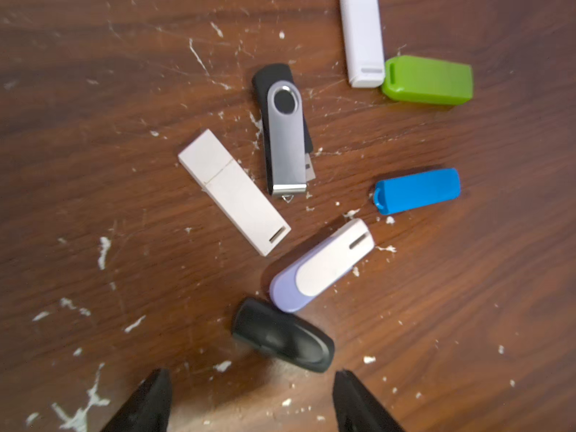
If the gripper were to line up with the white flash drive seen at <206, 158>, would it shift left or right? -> left
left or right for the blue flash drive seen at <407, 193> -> right
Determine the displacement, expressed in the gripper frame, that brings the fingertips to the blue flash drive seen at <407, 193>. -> right 88 millimeters, up 43 millimeters, forward 71 millimeters
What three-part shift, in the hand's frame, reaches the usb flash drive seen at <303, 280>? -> right 24 millimeters, up 13 millimeters, forward 35 millimeters
